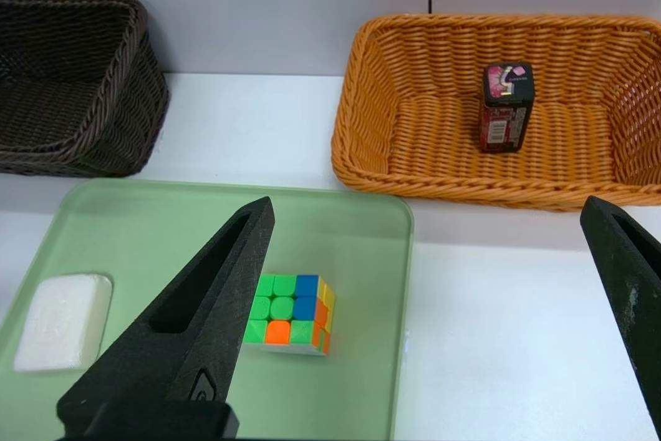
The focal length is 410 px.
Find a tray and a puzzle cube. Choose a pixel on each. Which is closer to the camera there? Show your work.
Tray: pixel (131, 226), depth ≈ 42.8 cm
Puzzle cube: pixel (289, 325), depth ≈ 31.2 cm
Compare the depths: 31.2 < 42.8
Answer: puzzle cube
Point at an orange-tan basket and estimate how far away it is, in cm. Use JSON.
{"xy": [613, 142], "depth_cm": 40.5}
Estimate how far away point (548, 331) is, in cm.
34.8
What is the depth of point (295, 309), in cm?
31.6
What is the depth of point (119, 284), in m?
0.401
